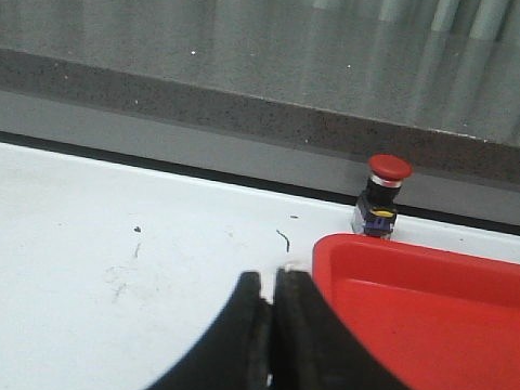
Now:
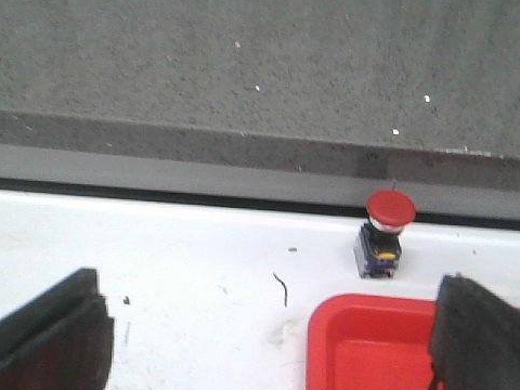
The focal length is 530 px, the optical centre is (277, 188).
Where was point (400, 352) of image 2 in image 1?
[396, 292]
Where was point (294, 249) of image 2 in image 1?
[295, 217]
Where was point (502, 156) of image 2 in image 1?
[485, 140]
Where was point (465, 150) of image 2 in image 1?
[453, 132]
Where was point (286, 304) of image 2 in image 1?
[288, 251]
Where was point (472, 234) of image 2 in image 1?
[458, 226]
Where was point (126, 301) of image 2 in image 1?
[137, 230]
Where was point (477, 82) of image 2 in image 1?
[460, 104]
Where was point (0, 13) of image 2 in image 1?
[46, 11]
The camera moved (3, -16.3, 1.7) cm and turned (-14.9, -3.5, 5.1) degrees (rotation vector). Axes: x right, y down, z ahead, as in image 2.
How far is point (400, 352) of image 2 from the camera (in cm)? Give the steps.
In image 1: (396, 292)
Lens distortion: small
Without the rotation = (396, 292) rotated by (14.9, 3.5, -5.1) degrees = (431, 141)
Disparity in y = 141 - 352 = -211 px
Pixels from centre = 141 - 188 = -47 px
Depth = (focal length × move down - pixels from centre × move ahead) / disparity = (530 × (-16.3) - (-47) × 1.7) / (-211) = (-8639 - (-79.9)) / (-211) = -8559.1 / (-211) = 40.6 cm
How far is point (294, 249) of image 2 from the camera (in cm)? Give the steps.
In image 1: (295, 217)
Lens distortion: small
Without the rotation = (295, 217) rotated by (14.9, 3.5, -5.1) degrees = (325, 74)
Disparity in y = 74 - 249 = -175 px
Pixels from centre = 74 - 188 = -114 px
Depth = (focal length × move down - pixels from centre × move ahead) / disparity = (530 × (-16.3) - (-114) × 1.7) / (-175) = (-8639 - (-193.8)) / (-175) = -8445.2 / (-175) = 48.3 cm
